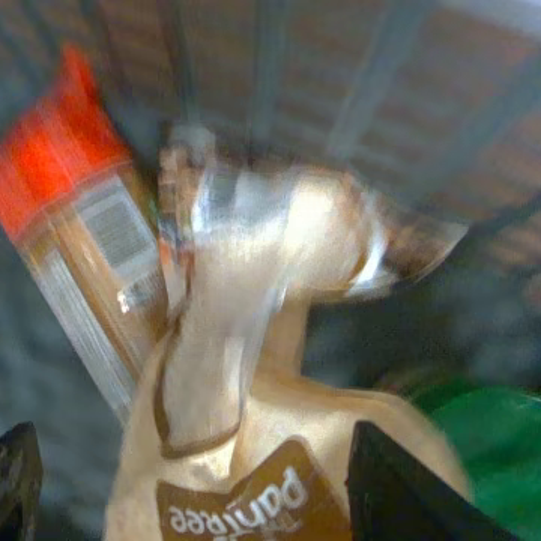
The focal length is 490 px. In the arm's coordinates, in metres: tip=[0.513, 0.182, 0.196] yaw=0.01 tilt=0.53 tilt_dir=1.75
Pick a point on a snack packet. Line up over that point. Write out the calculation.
Snack packet: pixel (69, 197)
Where the gripper would land: (223, 388)
Offset right in the image ≈ -0.078 m
Offset up in the image ≈ 0.083 m
Image right, in the arm's axes = (cos(yaw), sin(yaw)) = (cos(0.01), sin(0.01)) = (1.000, 0.010)
Image up, in the arm's axes = (-sin(yaw), cos(yaw)) = (-0.010, 1.000)
Move = offset right * image right + offset up * image up = -0.078 * (1.000, 0.010) + 0.083 * (-0.010, 1.000) = (-0.079, 0.082) m
Target = tip + move = (0.513, 0.182) + (-0.079, 0.082) = (0.434, 0.264) m
Length of the move = sqrt((-0.079)^2 + 0.082^2) = 0.114 m
Already lined up (within 0.02 m)? 0.114 >= 0.02, so no
